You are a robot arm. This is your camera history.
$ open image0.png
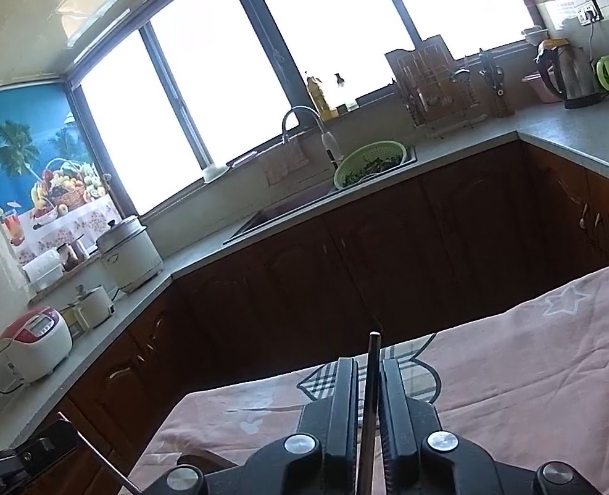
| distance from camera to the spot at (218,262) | 1.5m |
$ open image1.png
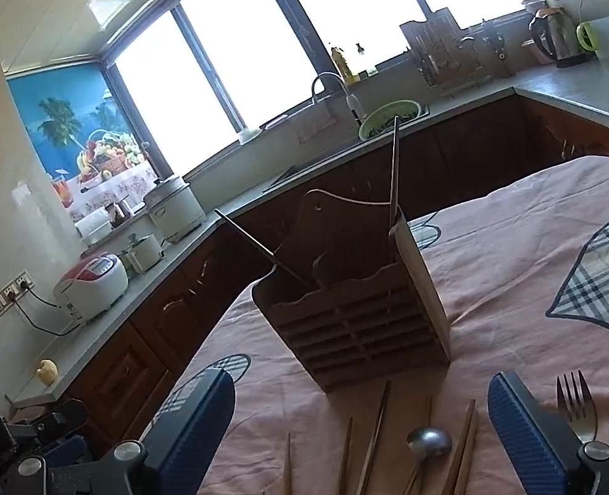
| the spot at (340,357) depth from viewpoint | 0.4m |
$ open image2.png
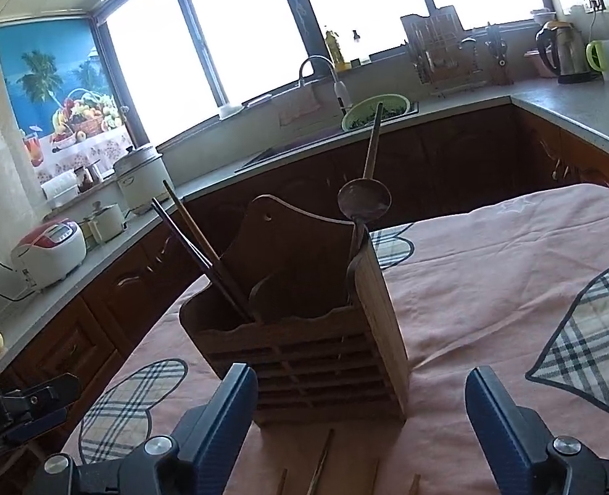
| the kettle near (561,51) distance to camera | 1.0m |
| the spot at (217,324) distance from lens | 0.3m |
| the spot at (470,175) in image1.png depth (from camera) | 1.4m |
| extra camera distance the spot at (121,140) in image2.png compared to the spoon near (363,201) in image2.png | 2.0m |
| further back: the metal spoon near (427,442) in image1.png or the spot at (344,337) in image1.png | the spot at (344,337) in image1.png |
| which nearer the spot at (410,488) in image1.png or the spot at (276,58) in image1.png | the spot at (410,488) in image1.png |
